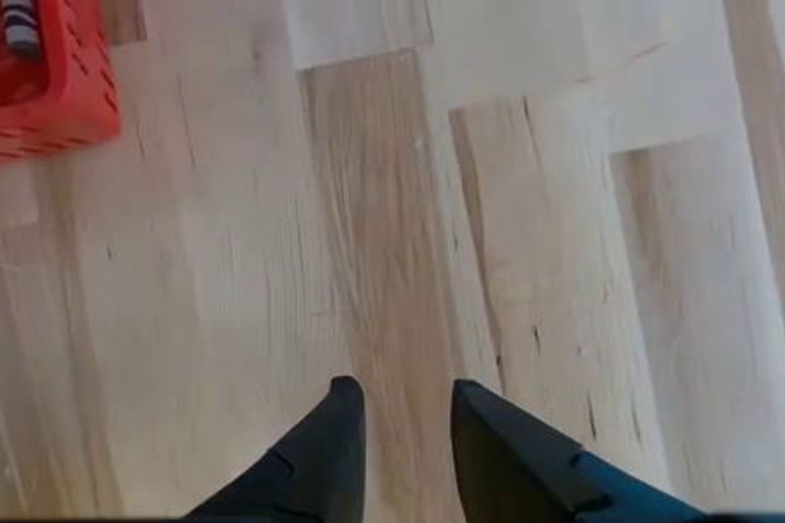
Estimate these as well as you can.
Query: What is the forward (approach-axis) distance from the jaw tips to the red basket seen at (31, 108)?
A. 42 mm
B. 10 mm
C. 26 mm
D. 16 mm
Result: C. 26 mm
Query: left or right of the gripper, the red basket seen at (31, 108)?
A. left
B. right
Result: A. left
